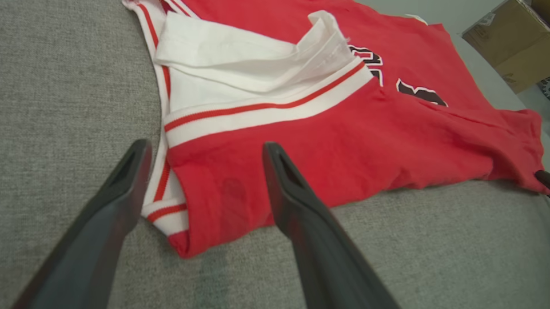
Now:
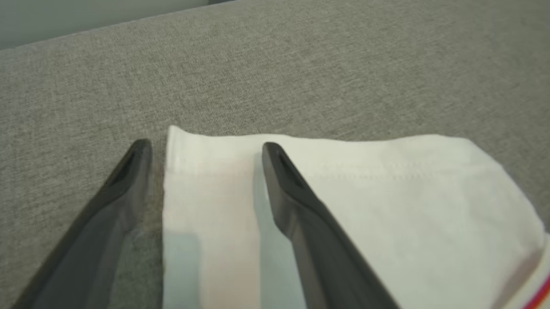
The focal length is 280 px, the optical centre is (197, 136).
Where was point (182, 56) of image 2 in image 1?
out of view
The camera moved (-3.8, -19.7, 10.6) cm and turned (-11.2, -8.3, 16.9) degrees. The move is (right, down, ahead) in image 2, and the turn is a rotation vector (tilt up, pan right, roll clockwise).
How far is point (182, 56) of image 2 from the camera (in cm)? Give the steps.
Match in image 1: out of view, so can't triangulate
Depth by eye: about 12.3 cm
